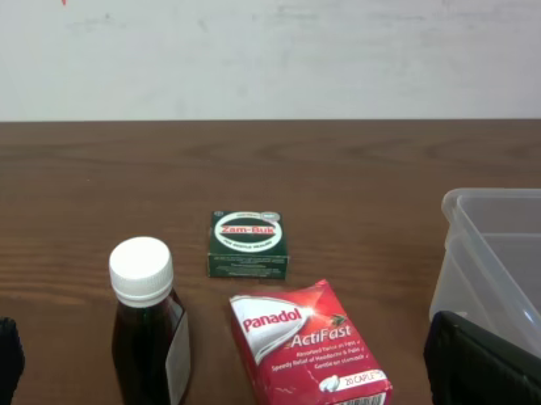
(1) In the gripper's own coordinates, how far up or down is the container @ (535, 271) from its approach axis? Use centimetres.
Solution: You'd move 10.2 centimetres down.
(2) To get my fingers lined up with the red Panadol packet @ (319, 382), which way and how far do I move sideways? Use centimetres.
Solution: I'd say 5.8 centimetres to the right.
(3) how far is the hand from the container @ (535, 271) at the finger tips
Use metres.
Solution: The gap is 0.282 metres.
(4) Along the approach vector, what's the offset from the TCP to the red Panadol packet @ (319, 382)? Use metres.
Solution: The red Panadol packet @ (319, 382): 0.087 metres.
